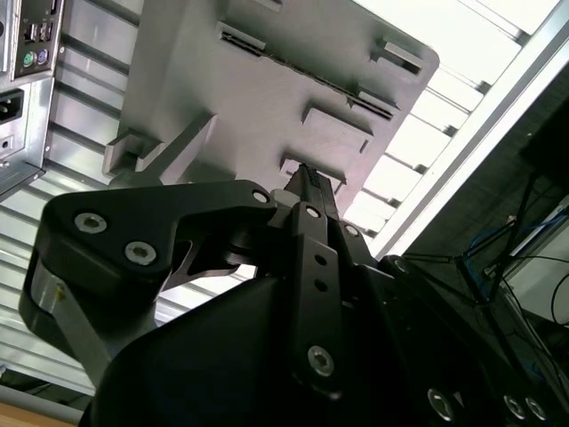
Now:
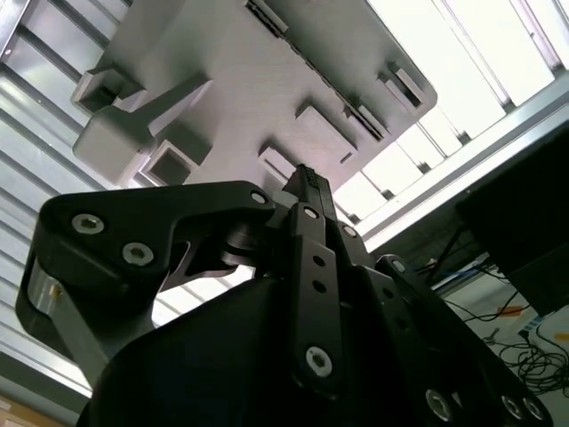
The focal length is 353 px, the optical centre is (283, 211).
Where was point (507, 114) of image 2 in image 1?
[522, 46]
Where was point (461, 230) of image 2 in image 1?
[534, 178]
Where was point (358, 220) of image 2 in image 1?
[398, 202]
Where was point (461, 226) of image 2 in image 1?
[533, 173]
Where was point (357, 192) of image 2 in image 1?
[390, 174]
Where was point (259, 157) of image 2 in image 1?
[280, 170]
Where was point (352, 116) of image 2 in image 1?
[355, 104]
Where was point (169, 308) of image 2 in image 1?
hidden
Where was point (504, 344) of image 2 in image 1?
out of view
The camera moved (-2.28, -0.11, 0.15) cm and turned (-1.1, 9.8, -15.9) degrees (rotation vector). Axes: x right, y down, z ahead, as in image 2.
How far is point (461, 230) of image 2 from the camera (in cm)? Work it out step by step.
In image 1: (534, 178)
Lens distortion: small
With the camera's turn undone = (534, 178) rotated by (1.1, -9.8, 15.9) degrees = (453, 230)
Disparity in x = 453 - 461 = -8 px, too small to triangulate
Estimated depth ≈ 121.6 cm
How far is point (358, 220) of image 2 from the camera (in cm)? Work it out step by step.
In image 1: (398, 202)
Lens distortion: small
With the camera's turn undone = (398, 202) rotated by (1.1, -9.8, 15.9) degrees = (334, 218)
Disparity in x = 334 - 358 = -24 px
Pixels from centre = 334 - 283 = 51 px
Depth = (focal length · move right - pixels from centre · move ahead) / disparity = (353 · (-2.28) - 51 · 0.15) / (-24) = (-804.84 - 7.65) / (-24) = -812.49 / (-24) = 33.9 cm
